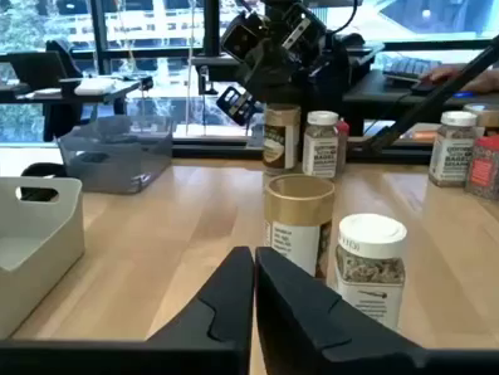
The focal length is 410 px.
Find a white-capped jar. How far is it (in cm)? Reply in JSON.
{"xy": [370, 252], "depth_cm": 26.2}
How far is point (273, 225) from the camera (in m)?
0.343
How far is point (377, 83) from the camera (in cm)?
107.5
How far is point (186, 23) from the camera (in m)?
3.368
